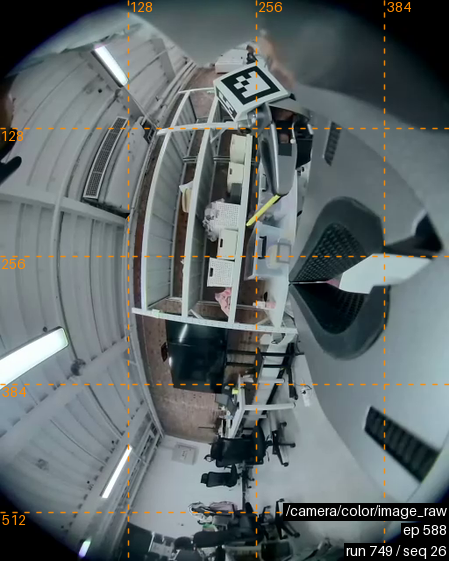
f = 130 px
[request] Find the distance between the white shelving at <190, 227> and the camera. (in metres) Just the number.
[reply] 1.03
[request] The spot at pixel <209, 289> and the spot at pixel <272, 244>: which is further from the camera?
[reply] spot at pixel <209, 289>
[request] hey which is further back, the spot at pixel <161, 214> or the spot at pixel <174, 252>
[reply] spot at pixel <174, 252>
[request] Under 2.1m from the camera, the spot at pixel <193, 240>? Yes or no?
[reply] yes
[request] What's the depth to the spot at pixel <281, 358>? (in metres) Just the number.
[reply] 1.86
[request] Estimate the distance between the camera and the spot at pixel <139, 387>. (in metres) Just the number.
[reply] 2.22
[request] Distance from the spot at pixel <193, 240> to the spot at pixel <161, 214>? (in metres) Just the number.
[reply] 0.60
